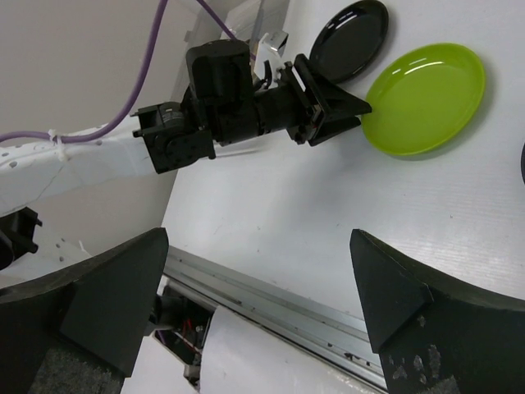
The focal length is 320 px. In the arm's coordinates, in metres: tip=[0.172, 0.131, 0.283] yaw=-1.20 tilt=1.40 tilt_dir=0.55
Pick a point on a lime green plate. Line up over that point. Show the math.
Lime green plate: pixel (423, 98)
Spot straight below the gripper: (462, 297)
Gap right in the image ≈ 0.015 m (measured parallel to the ground, though from here the point appears left of the landing spot)
Gap up in the image ≈ 0.240 m
Image right, in the arm's axes = (cos(yaw), sin(yaw)) = (cos(-1.20), sin(-1.20)) = (0.362, -0.932)
Image up, in the arm's axes = (-sin(yaw), cos(yaw)) = (0.932, 0.362)
Move = gap right · image right + gap up · image up = 0.015 · (0.362, -0.932) + 0.240 · (0.932, 0.362) = (0.229, 0.073) m
Target = tip + move = (0.172, 0.131) + (0.229, 0.073) = (0.401, 0.204) m
Length of the move = √(0.229² + 0.073²) = 0.240 m
Lined up to begin with (within 0.02 m)? 0.240 ≥ 0.02, so no
